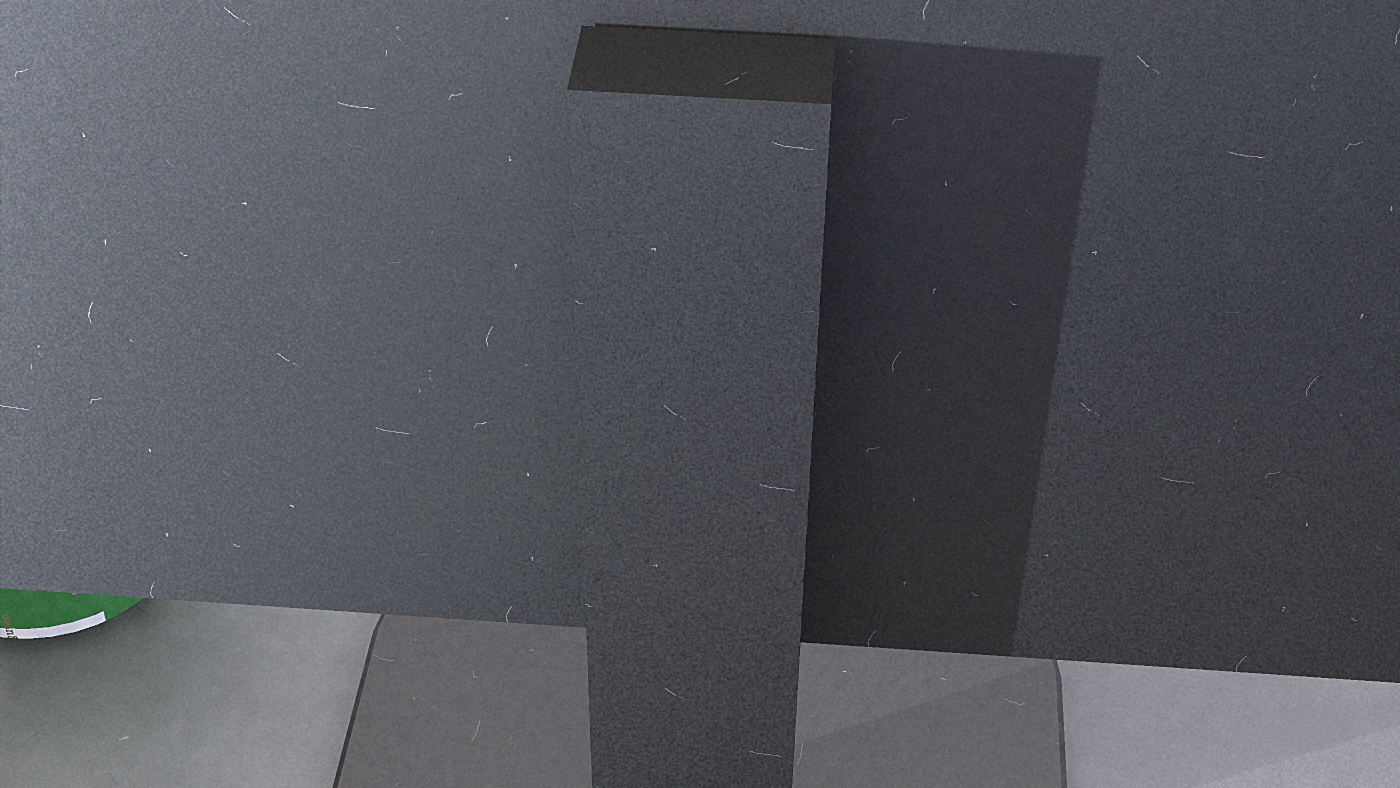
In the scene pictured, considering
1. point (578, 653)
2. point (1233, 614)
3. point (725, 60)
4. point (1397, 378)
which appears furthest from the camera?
point (578, 653)

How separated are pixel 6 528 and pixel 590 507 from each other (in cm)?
17.3

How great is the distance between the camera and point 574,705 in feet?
2.261

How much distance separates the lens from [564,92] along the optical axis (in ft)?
1.624

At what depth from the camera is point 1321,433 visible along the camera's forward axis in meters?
0.542

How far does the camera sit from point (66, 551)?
0.608 meters

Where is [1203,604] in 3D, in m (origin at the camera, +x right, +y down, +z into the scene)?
(0.132, 0.055, 0.585)

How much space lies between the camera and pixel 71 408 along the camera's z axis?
1.876 feet

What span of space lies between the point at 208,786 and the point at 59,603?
0.081m

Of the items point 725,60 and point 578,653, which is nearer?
point 725,60

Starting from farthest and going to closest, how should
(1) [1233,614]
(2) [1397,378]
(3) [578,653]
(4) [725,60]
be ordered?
(3) [578,653]
(1) [1233,614]
(2) [1397,378]
(4) [725,60]

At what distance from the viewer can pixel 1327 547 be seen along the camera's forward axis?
568 mm

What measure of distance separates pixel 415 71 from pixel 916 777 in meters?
0.287

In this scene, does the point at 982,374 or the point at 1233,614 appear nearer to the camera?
the point at 982,374

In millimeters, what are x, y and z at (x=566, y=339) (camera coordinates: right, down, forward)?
(-33, -13, 543)

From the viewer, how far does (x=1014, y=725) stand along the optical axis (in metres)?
0.685

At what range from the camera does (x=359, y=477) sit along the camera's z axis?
0.580 m

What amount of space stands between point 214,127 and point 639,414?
0.387 ft

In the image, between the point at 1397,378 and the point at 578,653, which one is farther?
the point at 578,653

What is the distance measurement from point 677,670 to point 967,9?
7.78 inches

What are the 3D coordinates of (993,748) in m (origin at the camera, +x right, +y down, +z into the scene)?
(0.090, 0.108, 0.678)

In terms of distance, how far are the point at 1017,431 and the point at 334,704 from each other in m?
0.262

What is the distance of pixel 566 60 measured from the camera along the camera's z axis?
1.605ft
